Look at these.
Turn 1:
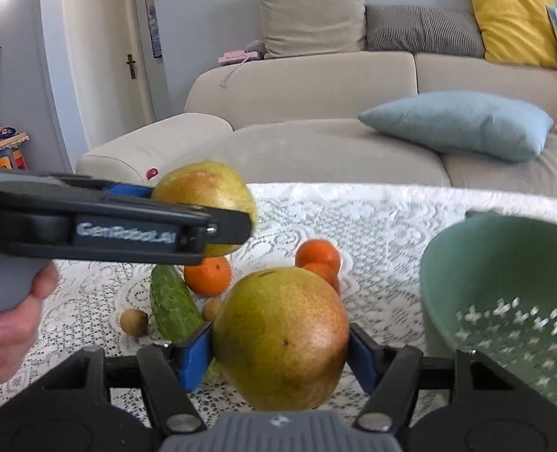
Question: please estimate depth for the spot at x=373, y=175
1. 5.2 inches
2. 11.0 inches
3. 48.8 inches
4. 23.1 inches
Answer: 4.

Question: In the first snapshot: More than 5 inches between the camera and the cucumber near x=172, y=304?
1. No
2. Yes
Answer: 2.

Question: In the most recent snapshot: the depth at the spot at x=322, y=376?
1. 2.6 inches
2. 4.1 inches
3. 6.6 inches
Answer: 2.

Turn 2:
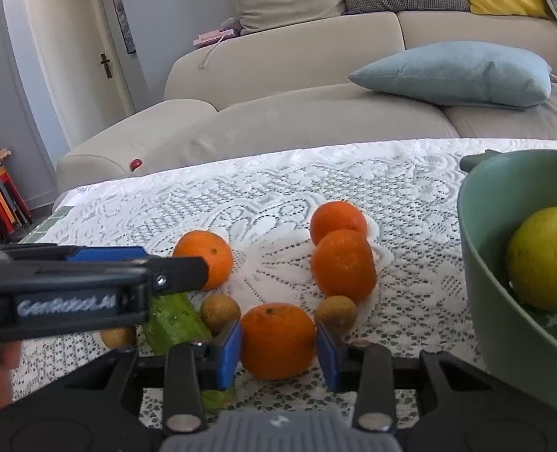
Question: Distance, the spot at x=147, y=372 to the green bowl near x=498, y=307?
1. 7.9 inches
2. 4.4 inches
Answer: 2.

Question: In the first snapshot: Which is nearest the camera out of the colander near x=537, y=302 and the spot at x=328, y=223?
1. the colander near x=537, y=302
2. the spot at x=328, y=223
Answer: 1.

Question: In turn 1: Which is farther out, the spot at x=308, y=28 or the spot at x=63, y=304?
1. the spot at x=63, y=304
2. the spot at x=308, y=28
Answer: 2.

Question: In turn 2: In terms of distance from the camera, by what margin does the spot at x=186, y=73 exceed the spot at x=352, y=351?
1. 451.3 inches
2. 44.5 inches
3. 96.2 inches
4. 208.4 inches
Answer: 2.

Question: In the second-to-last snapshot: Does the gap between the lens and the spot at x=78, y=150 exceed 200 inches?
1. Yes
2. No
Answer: 2.

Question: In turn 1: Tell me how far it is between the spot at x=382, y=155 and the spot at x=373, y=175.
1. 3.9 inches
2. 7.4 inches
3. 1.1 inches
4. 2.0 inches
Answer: 1.

